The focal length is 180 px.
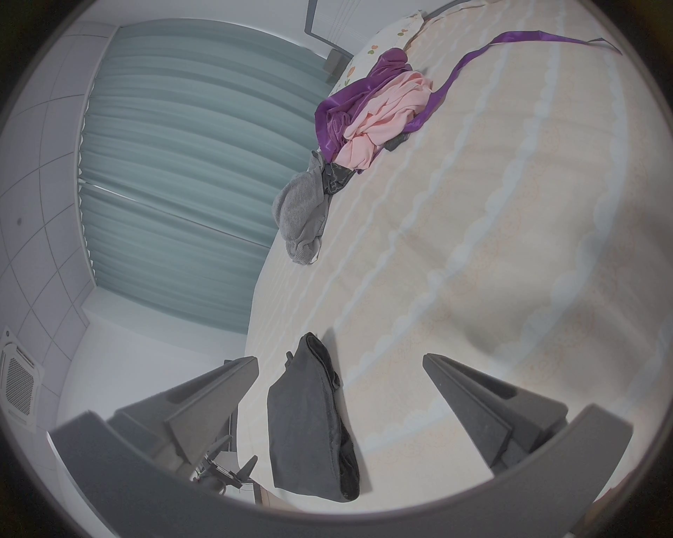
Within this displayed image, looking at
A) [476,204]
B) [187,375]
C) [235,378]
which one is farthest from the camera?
[187,375]

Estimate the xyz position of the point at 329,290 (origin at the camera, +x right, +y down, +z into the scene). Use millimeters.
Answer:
(-11, 36, 303)

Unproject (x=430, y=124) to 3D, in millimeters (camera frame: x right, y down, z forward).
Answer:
(129, -198, 190)

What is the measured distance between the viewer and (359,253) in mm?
256

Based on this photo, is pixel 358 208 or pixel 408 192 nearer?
pixel 408 192

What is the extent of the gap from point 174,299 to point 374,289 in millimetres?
2754

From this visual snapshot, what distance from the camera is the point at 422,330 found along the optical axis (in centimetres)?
13.8

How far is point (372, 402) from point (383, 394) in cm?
1.8

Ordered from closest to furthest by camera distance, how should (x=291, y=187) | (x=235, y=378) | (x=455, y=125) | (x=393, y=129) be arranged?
(x=235, y=378) → (x=455, y=125) → (x=393, y=129) → (x=291, y=187)

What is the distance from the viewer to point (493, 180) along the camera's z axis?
110mm

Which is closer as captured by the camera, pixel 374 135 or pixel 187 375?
pixel 374 135

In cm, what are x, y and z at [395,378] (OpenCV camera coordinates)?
(5.3, 9.7, 14.4)

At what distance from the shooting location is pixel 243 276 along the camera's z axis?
1.893 m

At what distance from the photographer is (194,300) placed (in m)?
1.948

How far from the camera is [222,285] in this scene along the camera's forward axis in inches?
75.30

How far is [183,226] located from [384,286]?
199.3cm

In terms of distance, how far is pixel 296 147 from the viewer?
1259 millimetres

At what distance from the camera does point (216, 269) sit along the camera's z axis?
5.814ft

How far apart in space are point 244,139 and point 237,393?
1.646 meters

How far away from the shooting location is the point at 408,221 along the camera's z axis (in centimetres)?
18.8

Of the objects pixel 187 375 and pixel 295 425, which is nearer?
pixel 295 425

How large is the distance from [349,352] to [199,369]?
3047 mm

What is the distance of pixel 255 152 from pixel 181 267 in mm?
1471
